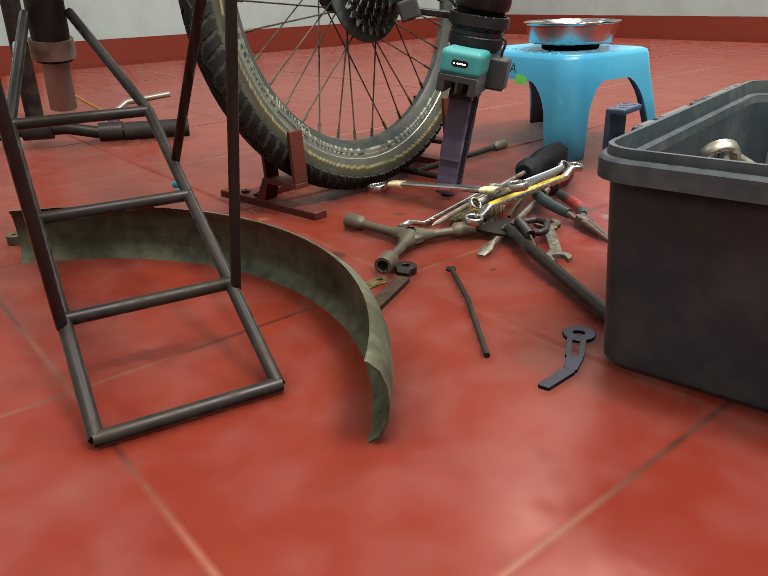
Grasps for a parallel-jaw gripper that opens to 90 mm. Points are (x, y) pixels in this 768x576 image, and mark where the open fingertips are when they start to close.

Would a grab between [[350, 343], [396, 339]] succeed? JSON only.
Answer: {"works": true}

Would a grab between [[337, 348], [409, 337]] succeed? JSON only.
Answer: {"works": true}

